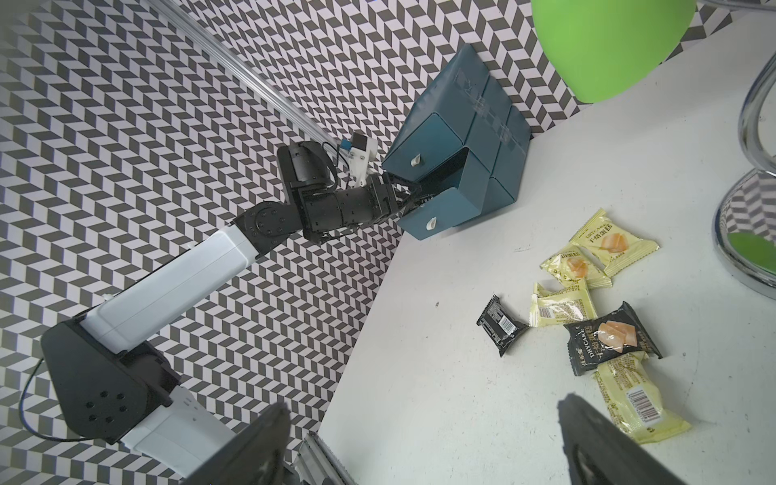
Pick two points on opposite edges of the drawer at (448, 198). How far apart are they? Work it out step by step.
Real span ≈ 19.7 cm
Opposite edges: (406, 231), (486, 169)
Span in pixels = √((486 - 406)² + (231 - 169)²) = 101 px
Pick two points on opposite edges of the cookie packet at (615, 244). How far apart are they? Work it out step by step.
Real span ≈ 6.8 cm
Opposite edges: (589, 220), (634, 262)
Span in pixels = √((634 - 589)² + (262 - 220)²) = 62 px
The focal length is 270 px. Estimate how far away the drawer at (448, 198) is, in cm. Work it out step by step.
Distance from the camera = focal length · real span / span in pixels = 270 · 19.7 / 101 = 52.7 cm
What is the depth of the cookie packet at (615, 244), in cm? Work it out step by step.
Distance from the camera = focal length · real span / span in pixels = 270 · 6.8 / 62 = 29.6 cm
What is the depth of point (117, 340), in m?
0.313
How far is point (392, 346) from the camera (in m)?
0.582
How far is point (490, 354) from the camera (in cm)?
37.9
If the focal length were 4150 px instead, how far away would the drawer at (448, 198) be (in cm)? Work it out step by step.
Distance from the camera = focal length · real span / span in pixels = 4150 · 19.7 / 101 = 809.5 cm
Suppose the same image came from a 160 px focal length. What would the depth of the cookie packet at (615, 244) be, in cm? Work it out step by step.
Distance from the camera = focal length · real span / span in pixels = 160 · 6.8 / 62 = 17.5 cm
